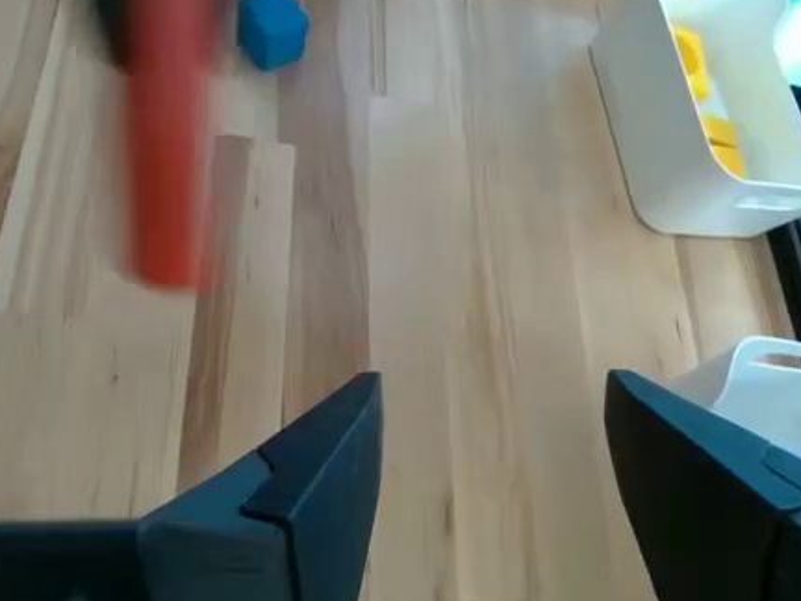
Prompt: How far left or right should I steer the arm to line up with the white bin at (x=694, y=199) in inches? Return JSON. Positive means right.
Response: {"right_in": 5.9}

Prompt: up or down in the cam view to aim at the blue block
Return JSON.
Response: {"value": "up"}

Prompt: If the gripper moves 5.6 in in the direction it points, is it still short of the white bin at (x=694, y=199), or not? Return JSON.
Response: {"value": true}

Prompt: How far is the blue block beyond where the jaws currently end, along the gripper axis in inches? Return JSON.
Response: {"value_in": 11.0}

